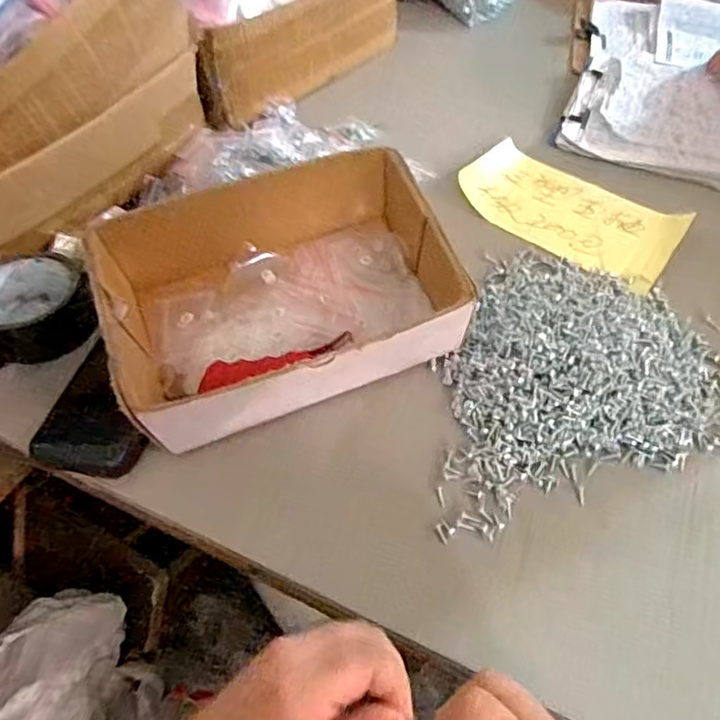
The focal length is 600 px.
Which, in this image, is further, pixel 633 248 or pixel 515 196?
pixel 515 196

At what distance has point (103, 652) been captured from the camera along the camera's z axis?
0.733 metres

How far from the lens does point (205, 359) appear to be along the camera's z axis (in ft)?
1.669

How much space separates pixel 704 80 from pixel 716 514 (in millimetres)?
617

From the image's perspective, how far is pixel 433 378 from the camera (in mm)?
507

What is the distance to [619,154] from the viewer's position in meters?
0.683

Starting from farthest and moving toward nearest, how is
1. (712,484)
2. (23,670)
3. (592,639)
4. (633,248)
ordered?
(23,670), (633,248), (712,484), (592,639)

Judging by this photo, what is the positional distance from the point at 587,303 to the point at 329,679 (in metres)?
0.371

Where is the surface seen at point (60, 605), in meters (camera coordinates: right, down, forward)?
(-0.337, 0.280, 0.746)

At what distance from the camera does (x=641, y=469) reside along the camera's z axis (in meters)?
0.442

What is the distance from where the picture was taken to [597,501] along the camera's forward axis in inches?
17.01

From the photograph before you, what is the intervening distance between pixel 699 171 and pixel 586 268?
0.229 metres

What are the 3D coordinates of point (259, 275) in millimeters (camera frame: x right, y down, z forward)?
(-86, -75, 547)

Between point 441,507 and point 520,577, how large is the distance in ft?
0.235

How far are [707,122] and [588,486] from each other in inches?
21.29

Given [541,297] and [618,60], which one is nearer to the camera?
[541,297]

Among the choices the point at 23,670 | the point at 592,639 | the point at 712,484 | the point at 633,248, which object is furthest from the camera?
the point at 23,670

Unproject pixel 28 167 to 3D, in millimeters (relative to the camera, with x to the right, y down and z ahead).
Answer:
(-278, -165, 546)

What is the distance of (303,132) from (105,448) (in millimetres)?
408

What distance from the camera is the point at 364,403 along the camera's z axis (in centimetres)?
49.6

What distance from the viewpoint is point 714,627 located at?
38.2 centimetres

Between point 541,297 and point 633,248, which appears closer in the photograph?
point 541,297

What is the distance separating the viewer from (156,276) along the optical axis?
53.9cm
